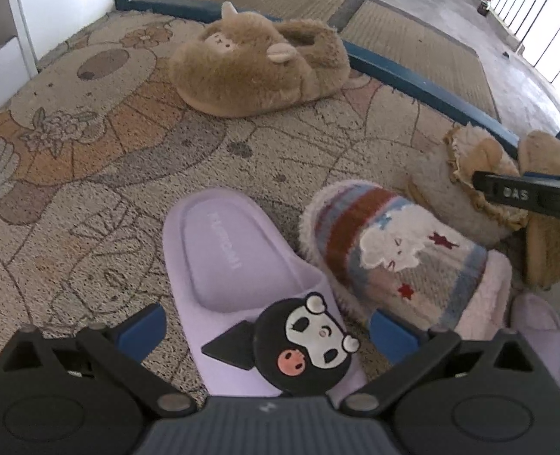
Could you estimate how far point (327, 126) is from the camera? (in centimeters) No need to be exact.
Approximately 36 cm.
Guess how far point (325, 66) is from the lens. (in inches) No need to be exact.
Approximately 13 in.
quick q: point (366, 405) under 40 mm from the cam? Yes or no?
no
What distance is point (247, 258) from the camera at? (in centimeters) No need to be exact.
Roughly 24 cm.
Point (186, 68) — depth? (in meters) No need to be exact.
Maybe 0.29 m.
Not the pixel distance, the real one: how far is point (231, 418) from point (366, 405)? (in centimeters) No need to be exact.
3 cm
